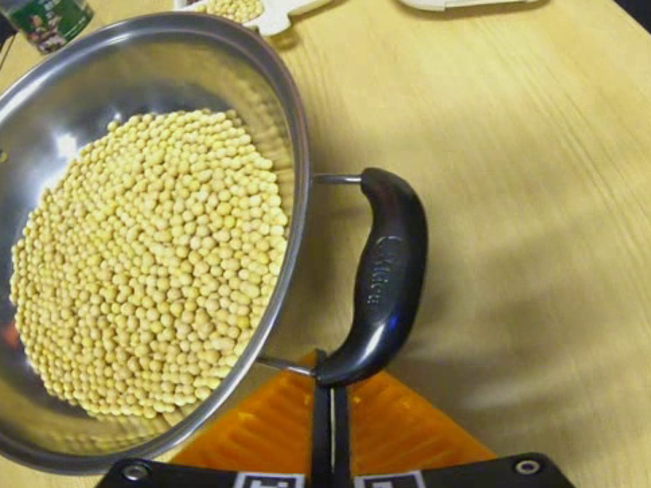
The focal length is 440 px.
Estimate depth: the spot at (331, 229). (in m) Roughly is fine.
0.21 m

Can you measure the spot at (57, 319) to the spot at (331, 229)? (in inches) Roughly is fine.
7 in

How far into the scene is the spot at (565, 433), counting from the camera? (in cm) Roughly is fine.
15 cm

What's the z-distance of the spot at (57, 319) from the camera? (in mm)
221 mm

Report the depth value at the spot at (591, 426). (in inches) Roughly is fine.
6 in

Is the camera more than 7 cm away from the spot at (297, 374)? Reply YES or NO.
YES

